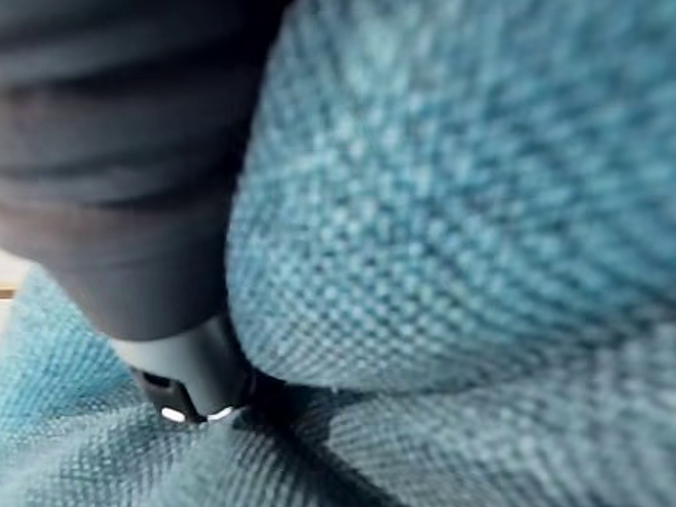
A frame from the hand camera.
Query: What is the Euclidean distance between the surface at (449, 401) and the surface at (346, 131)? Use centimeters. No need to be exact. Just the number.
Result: 4
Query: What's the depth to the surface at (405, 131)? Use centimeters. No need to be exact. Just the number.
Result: 5
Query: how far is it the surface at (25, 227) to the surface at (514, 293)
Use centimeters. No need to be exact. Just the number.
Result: 6
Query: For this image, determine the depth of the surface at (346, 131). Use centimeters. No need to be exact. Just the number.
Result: 5
